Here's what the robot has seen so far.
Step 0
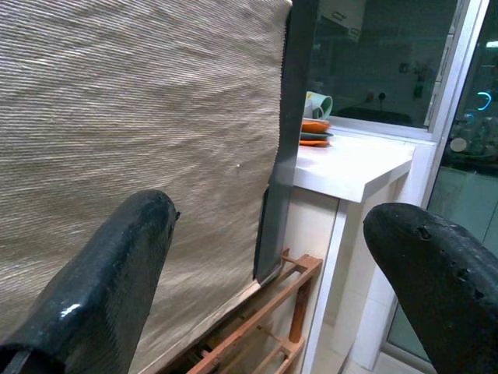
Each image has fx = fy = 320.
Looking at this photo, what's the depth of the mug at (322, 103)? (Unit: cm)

89.3

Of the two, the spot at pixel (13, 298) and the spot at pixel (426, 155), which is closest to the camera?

spot at pixel (13, 298)

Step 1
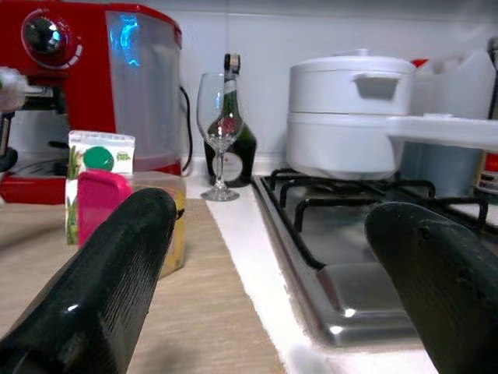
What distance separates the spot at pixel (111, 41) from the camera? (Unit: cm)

42.3

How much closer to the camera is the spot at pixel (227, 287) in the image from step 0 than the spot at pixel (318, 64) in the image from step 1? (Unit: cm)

8.0

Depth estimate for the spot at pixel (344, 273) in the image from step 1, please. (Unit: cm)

25.3

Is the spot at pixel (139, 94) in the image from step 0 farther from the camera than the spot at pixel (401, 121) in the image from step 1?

no

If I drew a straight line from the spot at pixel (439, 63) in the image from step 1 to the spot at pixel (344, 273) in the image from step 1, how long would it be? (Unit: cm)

48.4

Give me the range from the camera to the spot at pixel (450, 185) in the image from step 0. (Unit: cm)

100.6

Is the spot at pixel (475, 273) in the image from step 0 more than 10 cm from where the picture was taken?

no

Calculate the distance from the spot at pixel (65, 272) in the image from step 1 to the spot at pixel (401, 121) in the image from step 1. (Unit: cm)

44.9

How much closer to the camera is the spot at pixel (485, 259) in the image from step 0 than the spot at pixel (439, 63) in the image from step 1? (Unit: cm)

48.4

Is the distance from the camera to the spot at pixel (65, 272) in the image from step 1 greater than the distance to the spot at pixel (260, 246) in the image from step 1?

no

